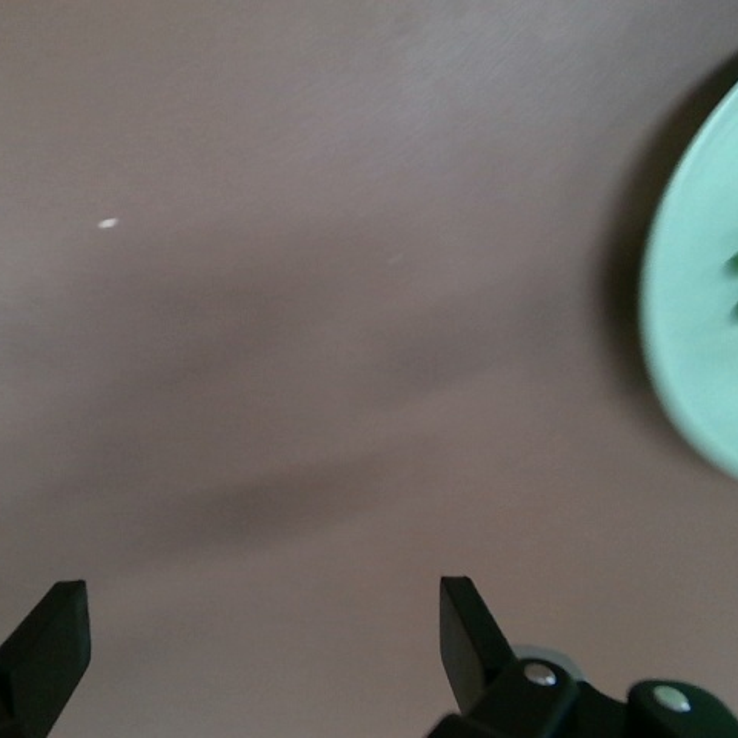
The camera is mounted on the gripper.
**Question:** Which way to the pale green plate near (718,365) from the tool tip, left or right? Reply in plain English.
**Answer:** Aligning the TCP with the pale green plate requires a shift to the right.

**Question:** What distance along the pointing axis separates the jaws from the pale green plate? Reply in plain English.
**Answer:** In the gripper's forward direction, the gap from the tips to the pale green plate measures 9.5 cm.

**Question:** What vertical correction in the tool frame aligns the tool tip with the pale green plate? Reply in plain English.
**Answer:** In the end effector frame, the vertical misalignment between the approach axis and the pale green plate is 5.2 cm up.

